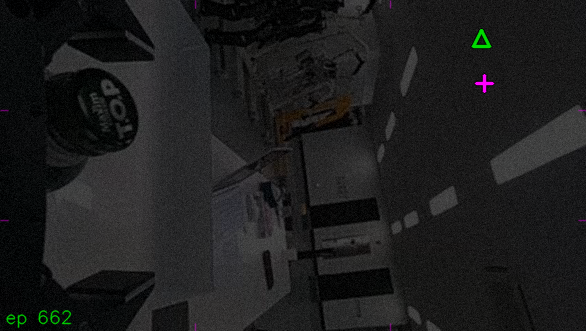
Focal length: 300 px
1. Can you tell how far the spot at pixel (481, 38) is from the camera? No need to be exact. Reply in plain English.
3.1 m.
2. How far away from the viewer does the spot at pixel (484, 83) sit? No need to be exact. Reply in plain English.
3.2 m from the camera.
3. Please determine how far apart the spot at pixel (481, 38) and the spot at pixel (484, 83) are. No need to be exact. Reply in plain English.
Around 0.5 m, point to point.
